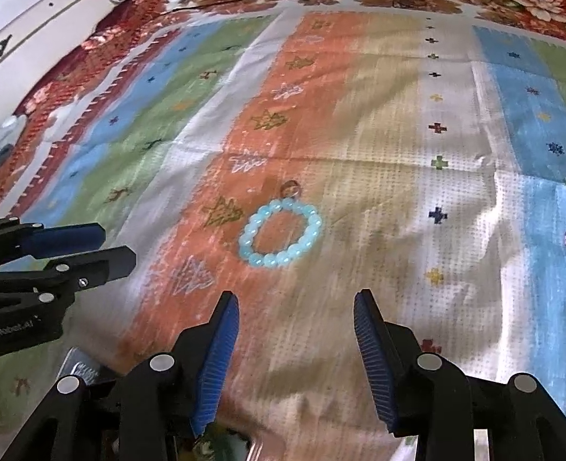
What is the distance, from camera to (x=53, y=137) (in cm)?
49.1

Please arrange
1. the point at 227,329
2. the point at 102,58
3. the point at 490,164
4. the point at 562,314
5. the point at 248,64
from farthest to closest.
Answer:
1. the point at 102,58
2. the point at 248,64
3. the point at 490,164
4. the point at 562,314
5. the point at 227,329

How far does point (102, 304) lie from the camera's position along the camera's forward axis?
26.4 centimetres

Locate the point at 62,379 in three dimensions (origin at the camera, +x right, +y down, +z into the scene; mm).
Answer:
(-58, 39, 65)

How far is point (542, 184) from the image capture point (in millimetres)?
234

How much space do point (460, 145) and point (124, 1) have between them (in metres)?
1.146

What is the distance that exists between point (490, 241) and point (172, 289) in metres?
0.266

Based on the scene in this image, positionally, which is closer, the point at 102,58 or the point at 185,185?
the point at 185,185

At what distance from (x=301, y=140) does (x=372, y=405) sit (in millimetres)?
259

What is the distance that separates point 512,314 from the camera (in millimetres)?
190

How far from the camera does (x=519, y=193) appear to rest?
9.39 inches

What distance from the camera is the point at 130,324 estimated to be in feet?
0.824

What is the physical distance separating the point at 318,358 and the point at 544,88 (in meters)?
0.451

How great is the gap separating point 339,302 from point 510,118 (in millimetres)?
288

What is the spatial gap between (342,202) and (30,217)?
427mm

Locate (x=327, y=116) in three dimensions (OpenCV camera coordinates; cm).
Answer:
(4.8, -12.7, 34.9)

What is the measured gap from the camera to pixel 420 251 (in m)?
0.239

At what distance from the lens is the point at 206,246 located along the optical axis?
0.284m

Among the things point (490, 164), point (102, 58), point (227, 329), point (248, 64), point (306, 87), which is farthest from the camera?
point (102, 58)

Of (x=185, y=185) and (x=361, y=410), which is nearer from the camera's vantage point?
(x=361, y=410)

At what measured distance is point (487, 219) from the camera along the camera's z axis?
0.778 ft

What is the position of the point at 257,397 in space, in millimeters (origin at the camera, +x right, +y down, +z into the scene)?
(-19, 112, 201)

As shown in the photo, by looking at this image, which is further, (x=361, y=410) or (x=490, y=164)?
(x=490, y=164)
